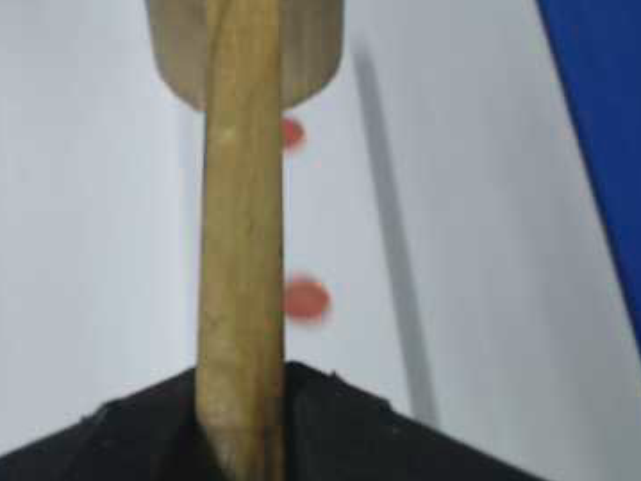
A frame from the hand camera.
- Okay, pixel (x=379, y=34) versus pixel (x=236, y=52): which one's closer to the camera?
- Of the two, pixel (x=379, y=34) and pixel (x=236, y=52), the one nearest the camera is pixel (x=236, y=52).
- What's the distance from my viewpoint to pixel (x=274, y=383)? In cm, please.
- As far as I can tell, pixel (x=274, y=383) is 13.3cm from the camera.
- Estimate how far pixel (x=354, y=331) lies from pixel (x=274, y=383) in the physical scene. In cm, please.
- In the real scene, pixel (x=274, y=383) and pixel (x=354, y=331) are separated by 23.1cm, point to point.
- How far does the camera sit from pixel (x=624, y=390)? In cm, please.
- The depth of pixel (x=624, y=390) is 36.8cm.
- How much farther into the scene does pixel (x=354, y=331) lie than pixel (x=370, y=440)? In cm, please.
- From the camera, pixel (x=354, y=331) is more distant than pixel (x=370, y=440) by 26.1cm.
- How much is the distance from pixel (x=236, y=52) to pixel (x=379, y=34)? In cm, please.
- Straight-line distance, pixel (x=236, y=52) to pixel (x=379, y=34): 29.1cm.
